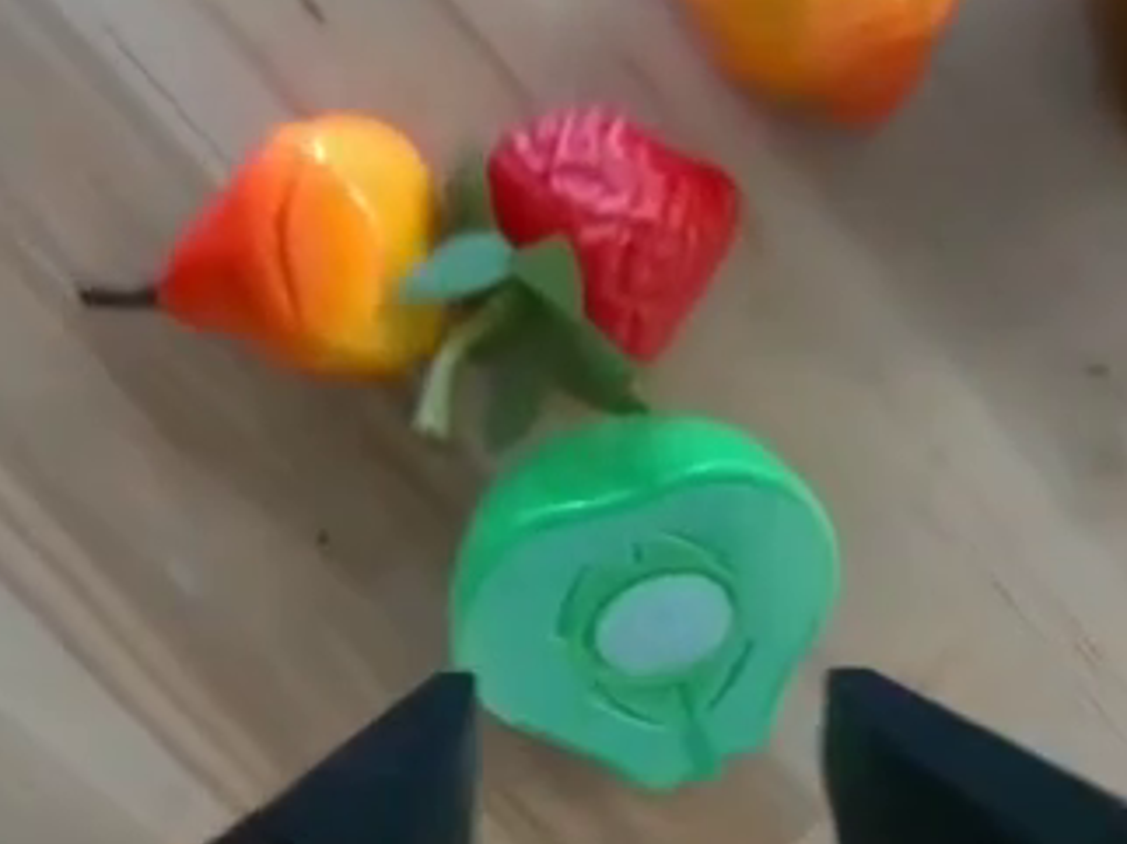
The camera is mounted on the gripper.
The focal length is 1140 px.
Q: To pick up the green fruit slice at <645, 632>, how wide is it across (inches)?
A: ~1.7 inches
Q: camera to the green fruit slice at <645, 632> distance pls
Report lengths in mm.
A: ~133 millimeters
